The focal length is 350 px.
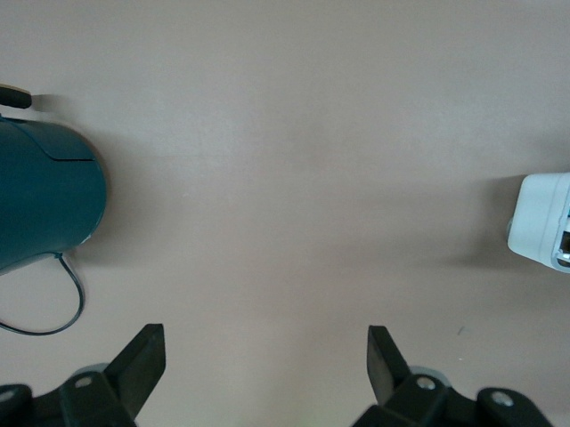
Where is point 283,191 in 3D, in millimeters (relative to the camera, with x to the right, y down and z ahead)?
(-7, -45, 611)

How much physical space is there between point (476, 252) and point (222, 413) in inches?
22.75

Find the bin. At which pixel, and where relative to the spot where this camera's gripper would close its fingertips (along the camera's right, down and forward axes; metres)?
(540, 231), offset (0.402, -0.040, 0.367)

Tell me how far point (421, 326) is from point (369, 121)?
39.0cm

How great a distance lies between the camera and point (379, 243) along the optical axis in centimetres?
62.3

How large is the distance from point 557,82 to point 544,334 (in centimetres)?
45.6

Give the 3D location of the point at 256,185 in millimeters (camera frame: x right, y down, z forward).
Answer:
(-56, -56, 610)

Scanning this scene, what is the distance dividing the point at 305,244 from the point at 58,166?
40.6 centimetres

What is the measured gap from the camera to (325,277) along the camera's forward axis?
2.080ft

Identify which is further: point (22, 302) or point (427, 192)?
point (22, 302)

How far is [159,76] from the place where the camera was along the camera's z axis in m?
0.584

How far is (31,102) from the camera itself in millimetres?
592

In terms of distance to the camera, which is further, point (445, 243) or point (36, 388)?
point (36, 388)

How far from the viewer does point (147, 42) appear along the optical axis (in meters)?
0.576

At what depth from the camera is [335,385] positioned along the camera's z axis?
0.669 m

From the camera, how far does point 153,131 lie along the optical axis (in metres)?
0.599

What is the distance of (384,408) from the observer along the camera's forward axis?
89mm

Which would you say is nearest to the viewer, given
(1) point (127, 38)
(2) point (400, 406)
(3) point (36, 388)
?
(2) point (400, 406)
